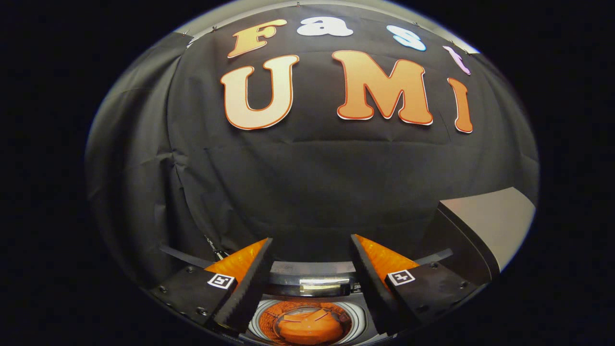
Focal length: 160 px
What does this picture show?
A fisheye view from a gripper with two jaws, facing a black cloth with large letters on it and a round orange-brown item below.

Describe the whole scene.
A wide-angle view shows a black cloth backdrop with letters reading "Fast UMI" across it. Two dark gripper jaws with orange parts and black-and-white square markers reach in from the bottom. Between them is a round orange-brown item in a pale round surround, and a grey surface is at the right.

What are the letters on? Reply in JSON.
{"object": "letters", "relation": "on", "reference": "black cloth"}

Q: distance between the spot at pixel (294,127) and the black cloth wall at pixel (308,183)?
9.4 in

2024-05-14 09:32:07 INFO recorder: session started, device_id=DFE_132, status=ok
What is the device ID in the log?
DFE_132

